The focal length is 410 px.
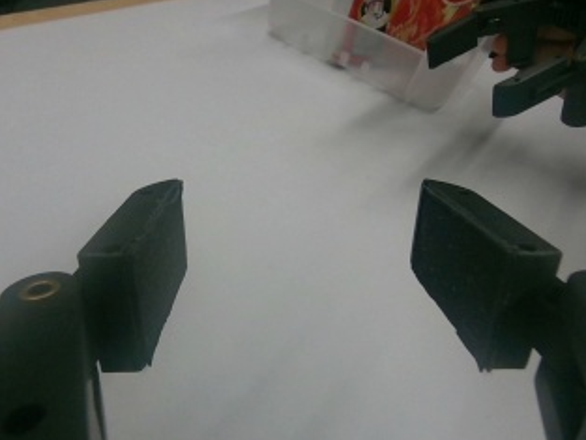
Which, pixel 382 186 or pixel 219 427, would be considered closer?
pixel 219 427

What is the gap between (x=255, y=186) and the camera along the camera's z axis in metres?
0.28

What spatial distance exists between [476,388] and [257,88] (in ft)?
0.95

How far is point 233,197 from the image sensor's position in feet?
0.87

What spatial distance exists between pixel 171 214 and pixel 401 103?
0.36 m

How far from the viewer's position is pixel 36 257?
203 mm

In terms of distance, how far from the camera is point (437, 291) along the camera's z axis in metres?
0.10

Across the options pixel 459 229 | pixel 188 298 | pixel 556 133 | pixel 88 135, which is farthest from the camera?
pixel 556 133

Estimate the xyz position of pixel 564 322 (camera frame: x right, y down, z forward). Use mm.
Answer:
(45, 17, 69)

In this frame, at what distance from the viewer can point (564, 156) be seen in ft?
1.30

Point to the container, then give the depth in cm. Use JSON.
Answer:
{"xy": [366, 53], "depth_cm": 40.0}

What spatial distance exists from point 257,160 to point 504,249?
9.27 inches

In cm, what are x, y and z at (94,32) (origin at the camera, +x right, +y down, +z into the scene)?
(-19.3, -18.2, 38.5)

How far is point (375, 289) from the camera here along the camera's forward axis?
0.24 m

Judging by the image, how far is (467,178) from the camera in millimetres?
337

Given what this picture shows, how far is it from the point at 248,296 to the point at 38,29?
0.34m

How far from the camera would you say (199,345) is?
190 millimetres

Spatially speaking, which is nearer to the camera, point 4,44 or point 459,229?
point 459,229
